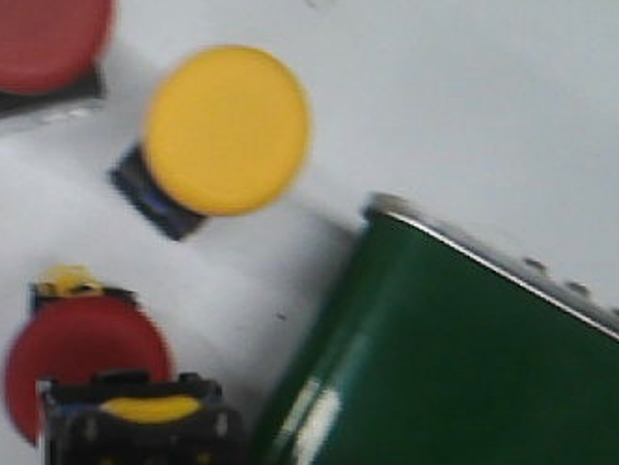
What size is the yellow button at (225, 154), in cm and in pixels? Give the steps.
True span ≈ 3.6 cm
Opposite edges: (225, 47), (225, 213)
Span in pixels = 213 - 47 = 166 px
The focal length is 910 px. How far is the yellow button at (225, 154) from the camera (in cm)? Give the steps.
Distance = focal length * true span / span in pixels = 910 * 3.6 / 166 = 19.7 cm
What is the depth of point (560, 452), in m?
0.231
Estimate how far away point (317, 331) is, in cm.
22.6
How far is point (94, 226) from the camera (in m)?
0.276
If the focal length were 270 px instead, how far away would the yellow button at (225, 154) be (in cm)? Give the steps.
Distance = focal length * true span / span in pixels = 270 * 3.6 / 166 = 5.9 cm
